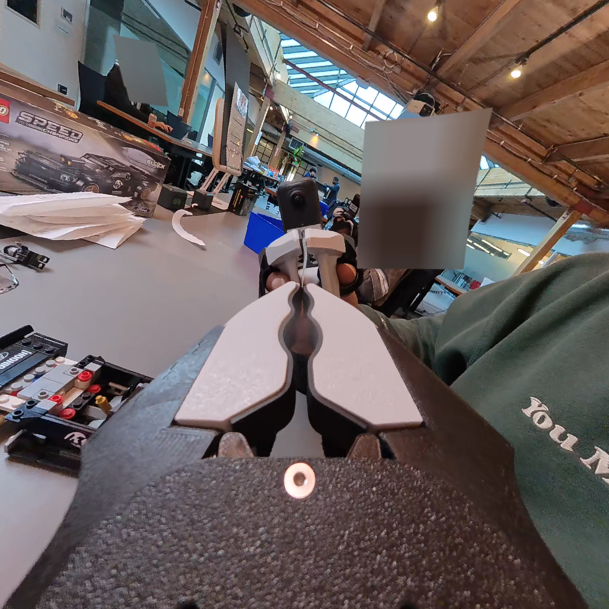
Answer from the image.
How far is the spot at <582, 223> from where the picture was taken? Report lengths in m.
Approximately 4.876 meters.
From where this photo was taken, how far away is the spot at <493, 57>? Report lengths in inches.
Approximately 131.6 inches.
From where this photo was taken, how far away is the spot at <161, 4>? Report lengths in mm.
Approximately 4521 millimeters.
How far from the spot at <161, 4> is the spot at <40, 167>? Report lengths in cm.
Approximately 687.1 centimeters.
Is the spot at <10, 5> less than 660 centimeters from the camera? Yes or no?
Yes.
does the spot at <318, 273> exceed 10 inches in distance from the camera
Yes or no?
No.
